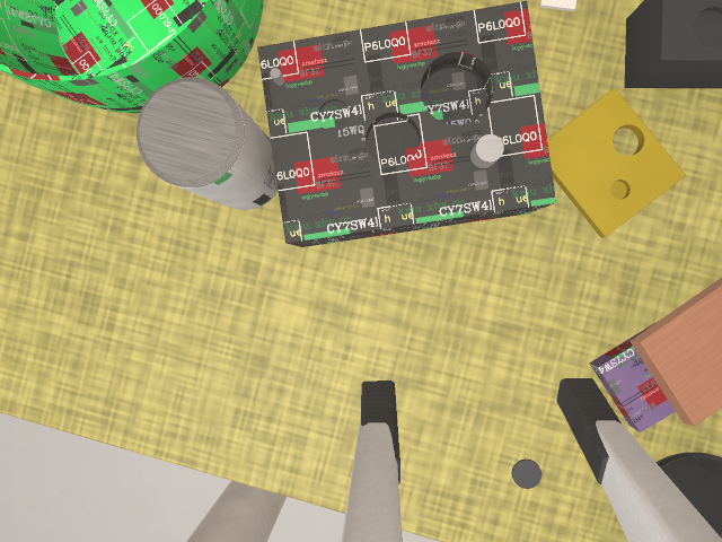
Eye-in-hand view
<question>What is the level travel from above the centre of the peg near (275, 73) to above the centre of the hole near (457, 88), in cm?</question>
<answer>12</answer>
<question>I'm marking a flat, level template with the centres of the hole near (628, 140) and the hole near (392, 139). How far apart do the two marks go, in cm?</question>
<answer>19</answer>
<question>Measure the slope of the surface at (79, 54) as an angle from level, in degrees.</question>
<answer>0</answer>
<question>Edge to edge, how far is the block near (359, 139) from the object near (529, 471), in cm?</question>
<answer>20</answer>
